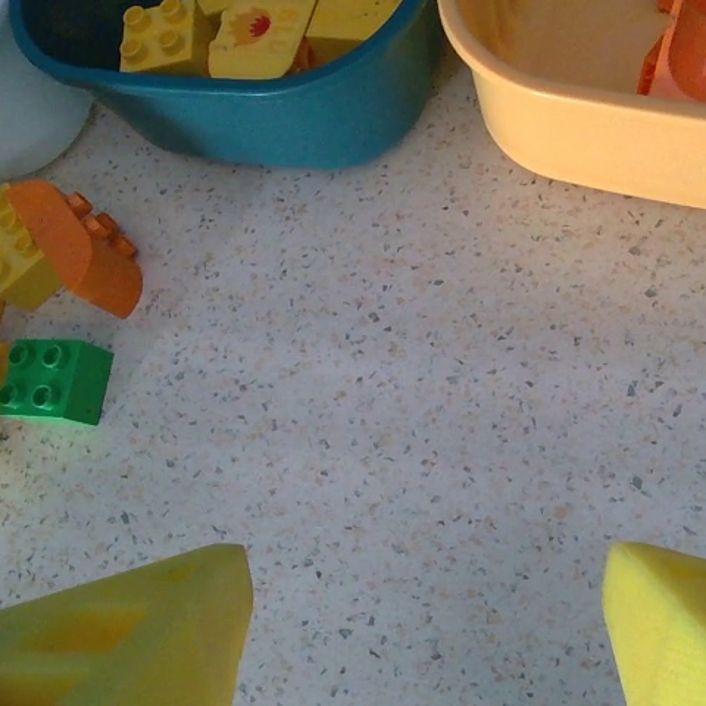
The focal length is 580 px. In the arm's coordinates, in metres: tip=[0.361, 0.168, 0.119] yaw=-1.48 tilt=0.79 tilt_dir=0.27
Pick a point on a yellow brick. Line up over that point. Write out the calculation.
Yellow brick: at (18, 272)
Going straight down, the gripper lands at: (481, 560)
Offset right in the image ≈ -0.187 m
Offset up in the image ≈ 0.114 m
Image right, in the arm's axes = (cos(yaw), sin(yaw)) = (cos(-1.48), sin(-1.48)) = (0.091, -0.996)
Image up, in the arm's axes = (-sin(yaw), cos(yaw)) = (0.996, 0.091)
Move = offset right × image right + offset up × image up = -0.187 × (0.091, -0.996) + 0.114 × (0.996, 0.091) = (0.097, 0.197) m
New position = tip + move = (0.361, 0.168) + (0.097, 0.197) = (0.458, 0.365) m
Distance to move = √(0.097² + 0.197²) = 0.220 m
Lined up before the move (within 0.02 m)? 0.220 ≥ 0.02, so no
